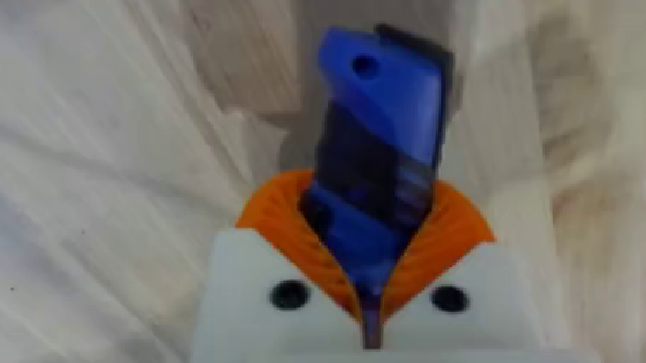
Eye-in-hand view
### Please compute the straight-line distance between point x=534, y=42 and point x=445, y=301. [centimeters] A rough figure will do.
Roughly 12 cm.

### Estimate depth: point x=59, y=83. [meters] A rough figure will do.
Somewhere near 0.20 m.

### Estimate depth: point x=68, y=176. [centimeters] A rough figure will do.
Estimated at 23 cm.

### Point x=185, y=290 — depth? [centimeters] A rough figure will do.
Looks like 28 cm.

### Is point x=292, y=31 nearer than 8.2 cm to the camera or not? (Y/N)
N.

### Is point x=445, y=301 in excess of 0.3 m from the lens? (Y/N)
N.

